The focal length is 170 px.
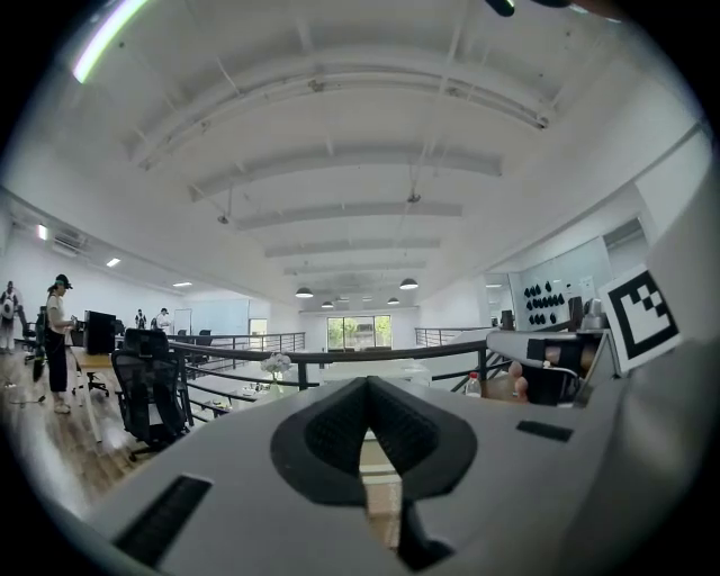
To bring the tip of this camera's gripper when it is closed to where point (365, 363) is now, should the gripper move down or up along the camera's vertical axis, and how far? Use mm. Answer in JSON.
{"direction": "down", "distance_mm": 319}

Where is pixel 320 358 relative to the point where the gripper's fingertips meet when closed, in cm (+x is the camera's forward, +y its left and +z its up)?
(103.1, 31.5, -43.1)

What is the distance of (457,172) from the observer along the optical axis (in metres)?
2.453

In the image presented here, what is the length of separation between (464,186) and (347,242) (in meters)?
3.375

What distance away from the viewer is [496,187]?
2.486 m

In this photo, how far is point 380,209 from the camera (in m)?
3.597

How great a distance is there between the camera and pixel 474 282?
151.09 inches

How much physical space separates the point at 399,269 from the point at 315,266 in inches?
122.31

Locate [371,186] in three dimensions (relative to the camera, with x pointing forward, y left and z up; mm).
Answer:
(2967, -164, 2013)

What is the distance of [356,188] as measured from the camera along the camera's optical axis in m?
3.010

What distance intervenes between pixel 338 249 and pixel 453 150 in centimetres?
380.1

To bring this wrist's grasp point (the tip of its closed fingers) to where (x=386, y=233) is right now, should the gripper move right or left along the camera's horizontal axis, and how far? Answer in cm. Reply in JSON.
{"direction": "right", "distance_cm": 64.1}

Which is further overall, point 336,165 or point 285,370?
point 336,165

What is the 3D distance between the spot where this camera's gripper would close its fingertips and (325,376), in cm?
57.8

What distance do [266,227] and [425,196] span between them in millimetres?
3887

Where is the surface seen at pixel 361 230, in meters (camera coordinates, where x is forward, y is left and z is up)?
(4.392, 0.042, 1.619)

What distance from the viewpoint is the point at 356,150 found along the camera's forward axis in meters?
2.129

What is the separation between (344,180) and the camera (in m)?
2.789

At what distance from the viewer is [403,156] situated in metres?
2.180

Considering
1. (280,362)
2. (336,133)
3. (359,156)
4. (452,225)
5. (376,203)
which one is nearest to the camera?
(280,362)

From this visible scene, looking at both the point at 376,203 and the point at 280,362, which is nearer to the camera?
the point at 280,362

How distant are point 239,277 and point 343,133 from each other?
4.276 metres

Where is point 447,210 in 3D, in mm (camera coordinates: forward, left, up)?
(3531, -1965, 1867)

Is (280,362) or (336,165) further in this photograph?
(336,165)

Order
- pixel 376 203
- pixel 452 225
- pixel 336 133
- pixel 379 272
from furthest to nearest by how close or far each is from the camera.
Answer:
pixel 379 272, pixel 452 225, pixel 376 203, pixel 336 133

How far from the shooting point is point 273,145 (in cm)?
183.4

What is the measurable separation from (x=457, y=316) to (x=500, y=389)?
14.301ft
